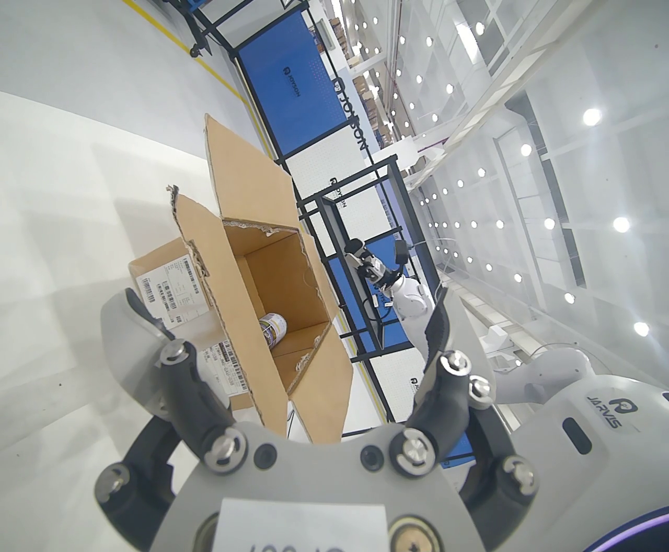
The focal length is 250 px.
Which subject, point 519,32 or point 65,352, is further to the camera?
point 519,32

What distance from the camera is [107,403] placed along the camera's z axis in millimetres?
250

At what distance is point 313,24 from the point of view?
2797 mm

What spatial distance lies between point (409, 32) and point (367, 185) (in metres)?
5.11

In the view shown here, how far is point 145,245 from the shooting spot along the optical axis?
14.54 inches

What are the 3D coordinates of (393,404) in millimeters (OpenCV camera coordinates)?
(1089, 1830, 3661)

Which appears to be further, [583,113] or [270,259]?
[583,113]

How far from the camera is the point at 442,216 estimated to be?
613.3 cm

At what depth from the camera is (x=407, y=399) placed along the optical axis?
357.1 cm

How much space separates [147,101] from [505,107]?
528.9cm

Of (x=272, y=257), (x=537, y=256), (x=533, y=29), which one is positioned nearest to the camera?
(x=272, y=257)

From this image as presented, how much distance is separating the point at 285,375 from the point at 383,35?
20.544ft

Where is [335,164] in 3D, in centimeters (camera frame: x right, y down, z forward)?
(19.5, -145.9, 311.6)

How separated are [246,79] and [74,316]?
155.29 inches

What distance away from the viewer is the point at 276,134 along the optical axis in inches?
125.87

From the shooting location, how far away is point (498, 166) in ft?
14.67

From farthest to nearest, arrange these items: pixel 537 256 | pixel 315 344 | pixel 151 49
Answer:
1. pixel 537 256
2. pixel 151 49
3. pixel 315 344

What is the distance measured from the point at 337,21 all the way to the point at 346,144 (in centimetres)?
228.3

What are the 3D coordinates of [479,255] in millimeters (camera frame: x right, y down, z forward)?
(3797, -605, 5861)

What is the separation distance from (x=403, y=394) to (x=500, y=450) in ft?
13.22

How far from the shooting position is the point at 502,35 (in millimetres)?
3202

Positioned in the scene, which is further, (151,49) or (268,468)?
(151,49)

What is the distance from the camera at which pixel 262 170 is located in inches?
16.28
